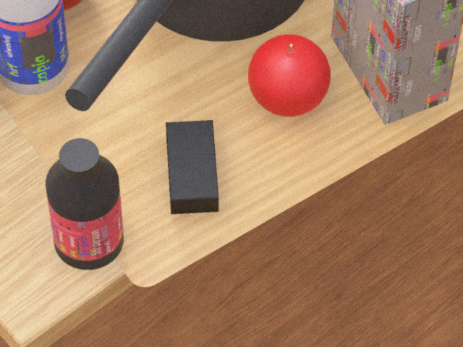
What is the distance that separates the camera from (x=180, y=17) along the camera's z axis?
1.527 m

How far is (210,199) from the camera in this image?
1435 mm

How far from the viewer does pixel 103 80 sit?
1379 mm

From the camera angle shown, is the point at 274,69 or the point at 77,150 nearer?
the point at 77,150

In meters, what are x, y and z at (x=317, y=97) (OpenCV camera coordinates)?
(0.071, -0.062, 1.471)

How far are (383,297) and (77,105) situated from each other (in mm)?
827

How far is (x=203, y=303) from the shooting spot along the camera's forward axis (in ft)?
6.936

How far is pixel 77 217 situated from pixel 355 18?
0.967 ft

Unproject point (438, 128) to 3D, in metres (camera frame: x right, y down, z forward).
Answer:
(0.259, -0.057, 2.252)

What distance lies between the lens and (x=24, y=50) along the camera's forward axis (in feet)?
4.792

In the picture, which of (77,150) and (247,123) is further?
(247,123)

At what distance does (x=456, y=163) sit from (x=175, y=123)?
2.692ft

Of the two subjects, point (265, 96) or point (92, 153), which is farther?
point (265, 96)

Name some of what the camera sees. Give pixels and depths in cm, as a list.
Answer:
- bottle (85, 206): 134.7 cm

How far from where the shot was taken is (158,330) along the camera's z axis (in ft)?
6.870

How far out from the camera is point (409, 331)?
2.096 metres

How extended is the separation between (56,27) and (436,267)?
819 mm

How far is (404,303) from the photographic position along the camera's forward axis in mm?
2116
